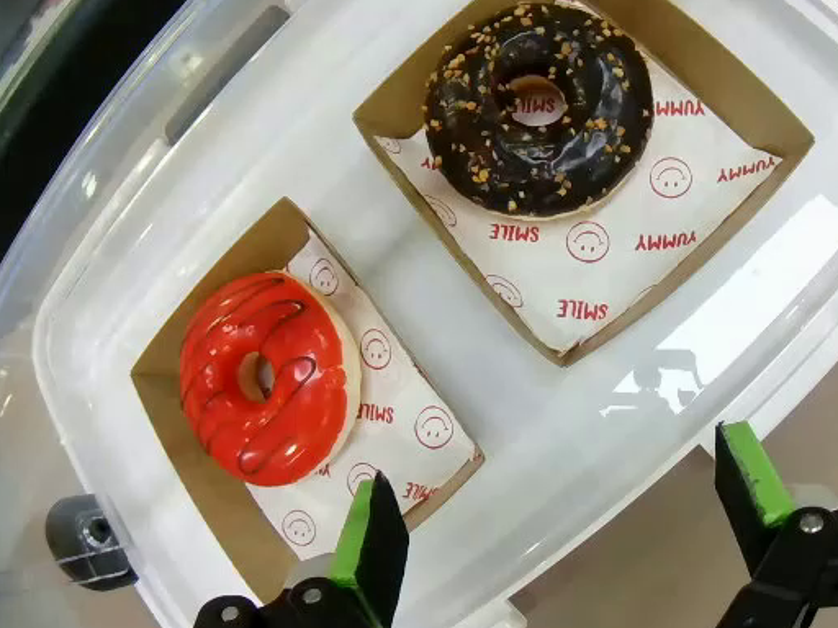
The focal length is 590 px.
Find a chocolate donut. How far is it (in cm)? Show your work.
Location: (518, 169)
Edges: (423, 110), (652, 110)
Size in pixels = 652 - 423 = 229 px
Real size ≈ 9.0 cm
Depth = focal length * real size / size in pixels = 590 * 9.0 / 229 = 23.2 cm
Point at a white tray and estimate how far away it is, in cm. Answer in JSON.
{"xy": [765, 318], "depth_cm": 21.8}
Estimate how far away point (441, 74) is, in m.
0.23
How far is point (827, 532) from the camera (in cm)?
8.0
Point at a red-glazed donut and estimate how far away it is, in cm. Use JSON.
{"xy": [270, 440], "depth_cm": 22.9}
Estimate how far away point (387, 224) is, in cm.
26.3
